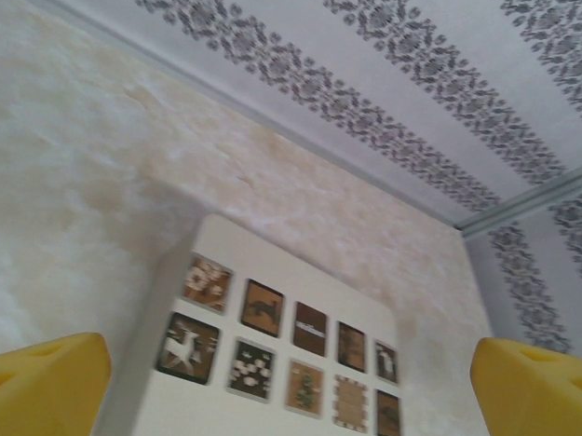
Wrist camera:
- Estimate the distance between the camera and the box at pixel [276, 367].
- Approx. 27.7 centimetres.
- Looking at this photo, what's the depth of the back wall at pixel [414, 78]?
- Approx. 54.6 centimetres.
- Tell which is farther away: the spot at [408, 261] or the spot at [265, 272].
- The spot at [408, 261].
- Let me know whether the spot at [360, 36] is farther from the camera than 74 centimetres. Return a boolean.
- False
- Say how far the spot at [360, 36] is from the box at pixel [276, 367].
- Approx. 42.3 centimetres.
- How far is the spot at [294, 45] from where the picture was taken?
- Approx. 48.9 centimetres.
